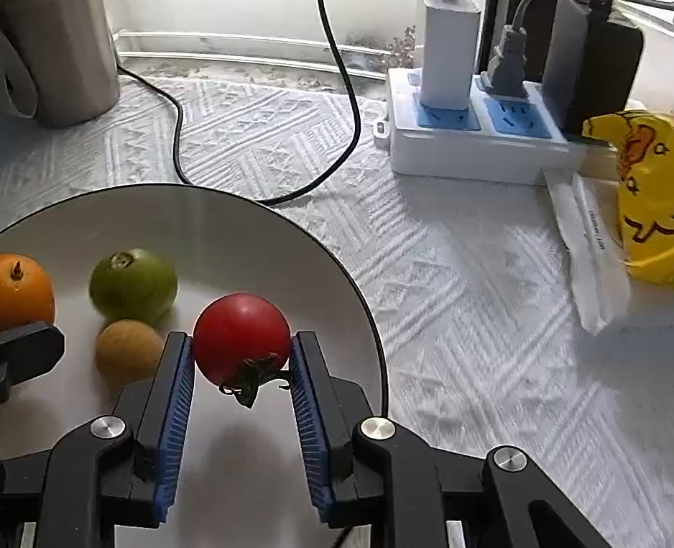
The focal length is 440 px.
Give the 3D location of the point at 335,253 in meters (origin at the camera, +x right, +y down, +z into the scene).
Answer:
(0.000, -0.009, 0.193)

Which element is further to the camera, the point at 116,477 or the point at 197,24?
the point at 197,24

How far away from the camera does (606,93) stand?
0.600 feet

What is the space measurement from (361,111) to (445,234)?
0.108 m

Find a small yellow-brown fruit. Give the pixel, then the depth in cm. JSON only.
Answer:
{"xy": [129, 352], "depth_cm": 12.5}

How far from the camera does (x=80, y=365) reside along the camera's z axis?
14.3 cm

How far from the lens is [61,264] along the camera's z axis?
16.1 centimetres

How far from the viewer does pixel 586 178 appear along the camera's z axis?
197mm

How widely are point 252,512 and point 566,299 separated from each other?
152mm

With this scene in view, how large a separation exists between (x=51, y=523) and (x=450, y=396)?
134 millimetres

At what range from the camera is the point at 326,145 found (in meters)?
0.239

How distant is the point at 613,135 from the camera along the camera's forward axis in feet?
0.571

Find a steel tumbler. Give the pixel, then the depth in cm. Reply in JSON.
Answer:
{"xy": [46, 8], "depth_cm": 17.7}

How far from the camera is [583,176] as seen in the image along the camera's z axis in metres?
0.206

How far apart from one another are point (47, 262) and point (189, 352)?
100 mm

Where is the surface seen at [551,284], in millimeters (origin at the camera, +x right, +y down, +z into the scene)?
(99, 7, 185)

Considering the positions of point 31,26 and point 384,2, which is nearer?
point 31,26

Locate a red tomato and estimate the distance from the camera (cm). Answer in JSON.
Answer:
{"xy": [242, 339], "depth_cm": 11.2}

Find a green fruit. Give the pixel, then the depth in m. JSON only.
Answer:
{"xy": [133, 285], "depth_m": 0.139}

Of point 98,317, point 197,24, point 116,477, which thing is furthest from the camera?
point 197,24

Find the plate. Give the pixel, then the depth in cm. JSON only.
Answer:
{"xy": [316, 262], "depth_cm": 15.4}

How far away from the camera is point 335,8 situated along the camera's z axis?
1.478 m
